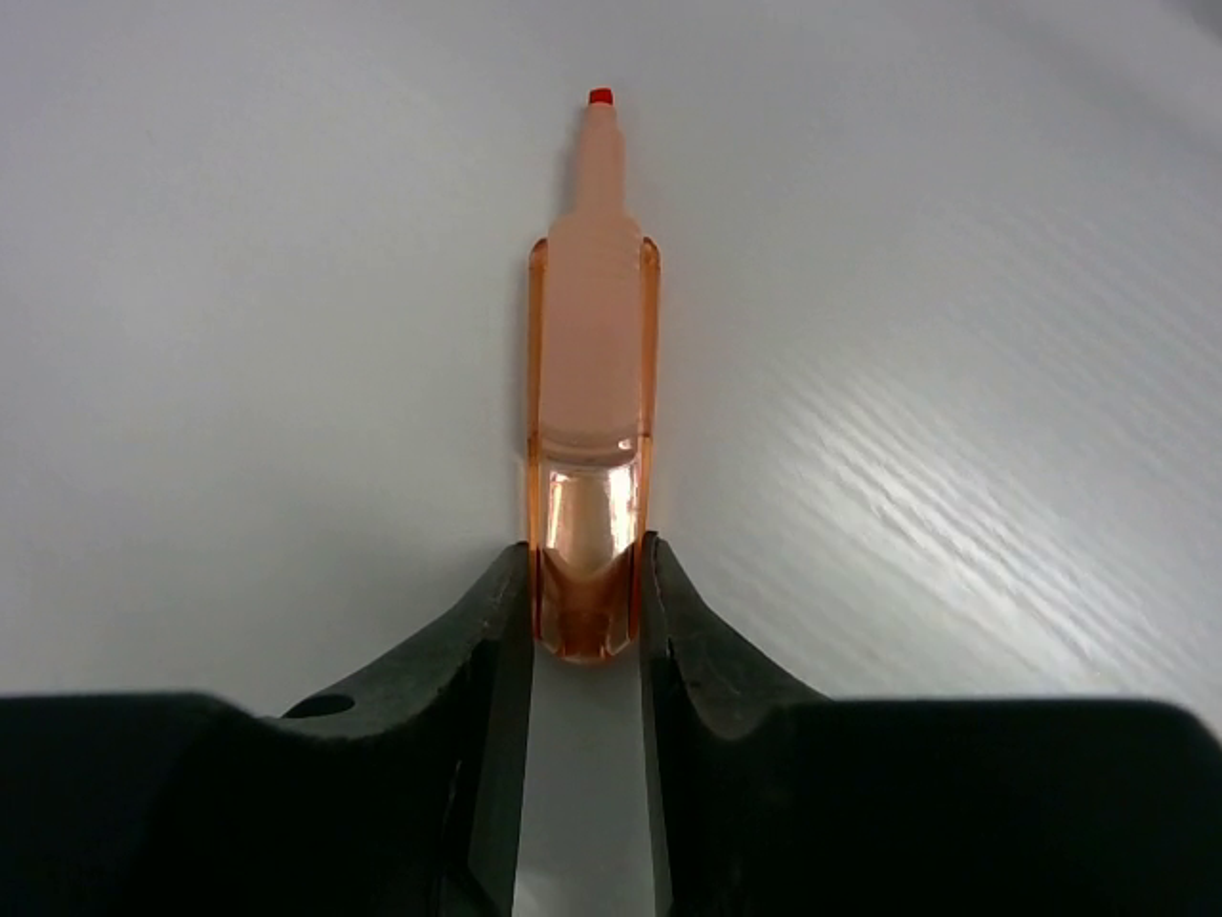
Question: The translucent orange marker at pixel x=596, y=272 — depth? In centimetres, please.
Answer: 14.9 centimetres

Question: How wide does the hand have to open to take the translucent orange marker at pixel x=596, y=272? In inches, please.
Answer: 1.0 inches

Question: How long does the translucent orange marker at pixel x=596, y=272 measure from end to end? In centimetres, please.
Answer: 11.8 centimetres

